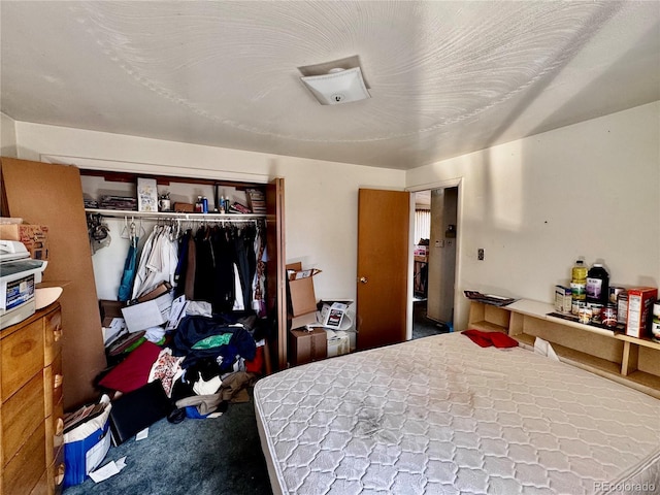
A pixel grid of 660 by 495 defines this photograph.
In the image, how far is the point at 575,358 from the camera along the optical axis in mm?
1816

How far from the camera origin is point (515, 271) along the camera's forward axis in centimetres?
227

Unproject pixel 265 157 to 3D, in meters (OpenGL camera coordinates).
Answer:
(-0.66, 0.92, -2.70)

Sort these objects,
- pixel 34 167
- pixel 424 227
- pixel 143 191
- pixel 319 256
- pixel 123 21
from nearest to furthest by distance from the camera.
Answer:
pixel 123 21, pixel 34 167, pixel 143 191, pixel 319 256, pixel 424 227

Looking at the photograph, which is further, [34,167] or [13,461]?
[34,167]

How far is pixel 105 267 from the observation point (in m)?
2.51

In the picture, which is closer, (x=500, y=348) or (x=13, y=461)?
(x=13, y=461)

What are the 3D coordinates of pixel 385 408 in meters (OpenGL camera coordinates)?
(0.28, -0.81, -1.32)

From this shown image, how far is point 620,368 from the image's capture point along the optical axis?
5.42 ft

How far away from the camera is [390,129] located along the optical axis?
2.02 metres

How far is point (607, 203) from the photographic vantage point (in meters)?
1.72

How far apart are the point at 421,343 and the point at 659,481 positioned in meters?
1.18

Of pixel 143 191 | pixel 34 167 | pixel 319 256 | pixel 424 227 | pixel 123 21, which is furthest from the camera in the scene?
pixel 424 227

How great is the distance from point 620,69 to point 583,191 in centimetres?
84

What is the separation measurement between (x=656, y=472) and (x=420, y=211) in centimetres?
619

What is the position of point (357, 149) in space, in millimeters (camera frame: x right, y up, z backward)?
(262, 944, -2533)

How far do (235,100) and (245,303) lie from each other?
6.09ft

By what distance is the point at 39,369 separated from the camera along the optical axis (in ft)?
4.17

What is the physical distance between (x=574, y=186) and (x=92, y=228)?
3906 millimetres

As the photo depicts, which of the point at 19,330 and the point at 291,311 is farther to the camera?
the point at 291,311

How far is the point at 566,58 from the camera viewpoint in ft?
3.81

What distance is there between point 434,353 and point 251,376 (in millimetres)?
1658

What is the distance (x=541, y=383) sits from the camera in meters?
1.53
